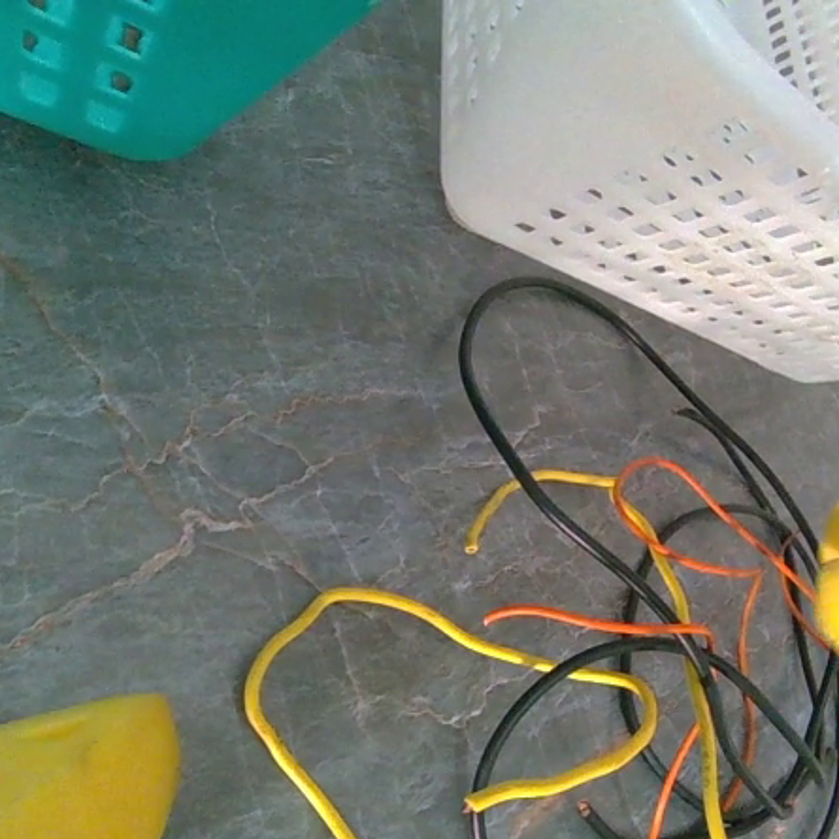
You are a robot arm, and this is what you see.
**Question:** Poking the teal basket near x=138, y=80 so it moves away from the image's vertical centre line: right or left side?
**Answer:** Right

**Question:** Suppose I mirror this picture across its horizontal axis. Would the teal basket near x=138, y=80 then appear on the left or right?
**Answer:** Left

